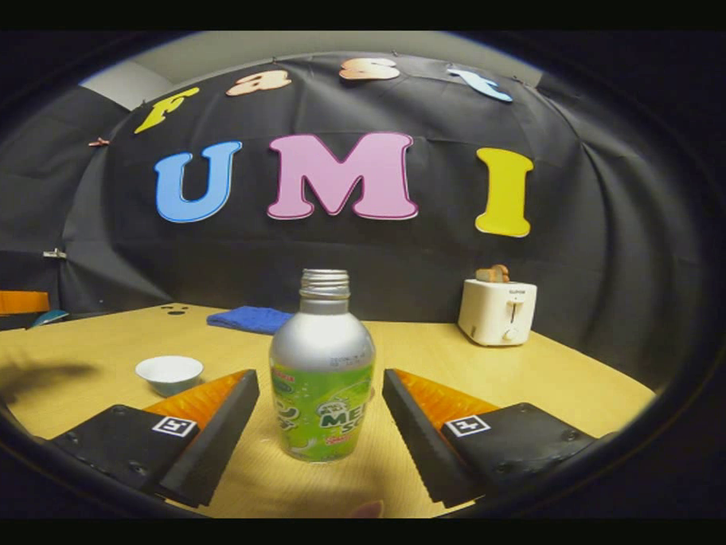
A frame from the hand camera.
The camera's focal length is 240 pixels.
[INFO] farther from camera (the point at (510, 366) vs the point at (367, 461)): the point at (510, 366)
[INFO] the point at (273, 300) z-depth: 588 millimetres
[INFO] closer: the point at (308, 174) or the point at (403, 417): the point at (403, 417)
